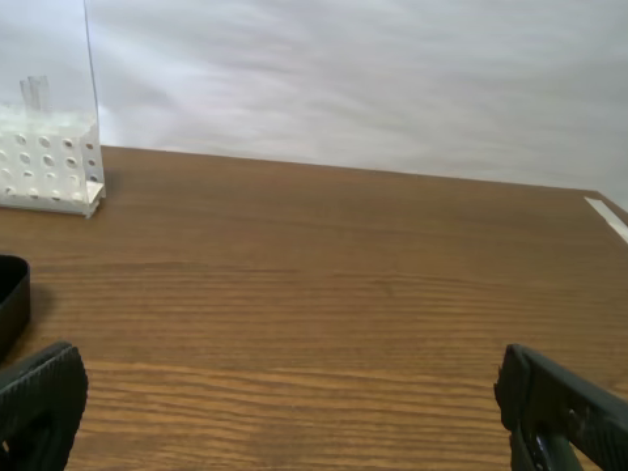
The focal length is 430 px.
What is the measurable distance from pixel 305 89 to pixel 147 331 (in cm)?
39.3

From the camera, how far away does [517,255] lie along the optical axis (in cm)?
49.5

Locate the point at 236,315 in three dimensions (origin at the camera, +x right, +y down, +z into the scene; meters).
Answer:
(-0.063, 0.065, 0.343)

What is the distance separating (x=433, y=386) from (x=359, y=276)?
5.12 inches

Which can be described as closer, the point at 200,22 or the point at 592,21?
the point at 200,22

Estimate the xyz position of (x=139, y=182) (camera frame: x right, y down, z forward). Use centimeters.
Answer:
(-21.3, -6.4, 50.9)

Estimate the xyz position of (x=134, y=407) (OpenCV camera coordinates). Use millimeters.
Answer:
(-113, 108, 260)

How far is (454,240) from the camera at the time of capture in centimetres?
50.3

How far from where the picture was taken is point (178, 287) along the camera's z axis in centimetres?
36.1

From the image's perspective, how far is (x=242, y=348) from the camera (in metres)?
0.315

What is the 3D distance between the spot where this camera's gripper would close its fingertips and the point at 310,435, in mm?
193

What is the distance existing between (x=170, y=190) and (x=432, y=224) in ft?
1.047

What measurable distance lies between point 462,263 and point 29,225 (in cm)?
44.3

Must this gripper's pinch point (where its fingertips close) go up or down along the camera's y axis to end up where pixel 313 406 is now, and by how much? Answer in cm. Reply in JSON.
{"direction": "down", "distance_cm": 8.4}

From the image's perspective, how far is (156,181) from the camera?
0.518m

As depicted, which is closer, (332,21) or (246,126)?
(332,21)

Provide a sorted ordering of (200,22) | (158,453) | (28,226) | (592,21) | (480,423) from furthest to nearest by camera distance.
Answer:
(592,21)
(200,22)
(28,226)
(480,423)
(158,453)

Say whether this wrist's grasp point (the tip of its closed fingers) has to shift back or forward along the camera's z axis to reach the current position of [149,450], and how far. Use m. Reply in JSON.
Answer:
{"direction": "forward", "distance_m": 0.142}

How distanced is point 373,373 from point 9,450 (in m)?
0.272

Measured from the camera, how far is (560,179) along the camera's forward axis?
2.259 feet

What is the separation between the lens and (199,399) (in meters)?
0.273

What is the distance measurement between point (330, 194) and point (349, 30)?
0.207 m

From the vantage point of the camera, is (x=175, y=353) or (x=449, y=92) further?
(x=449, y=92)

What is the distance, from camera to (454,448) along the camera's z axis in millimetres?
274

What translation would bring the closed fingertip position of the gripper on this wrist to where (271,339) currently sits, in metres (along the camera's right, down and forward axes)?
(-0.028, 0.050, 0.230)

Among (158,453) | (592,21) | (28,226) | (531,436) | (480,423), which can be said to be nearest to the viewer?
(531,436)

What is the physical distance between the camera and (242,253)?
0.418 meters
